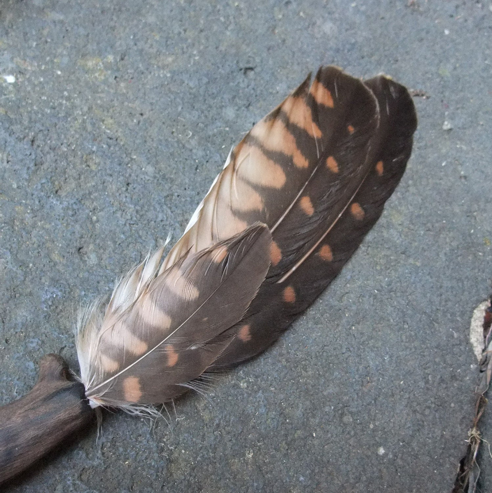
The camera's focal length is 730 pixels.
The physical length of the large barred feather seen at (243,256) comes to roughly 12cm.
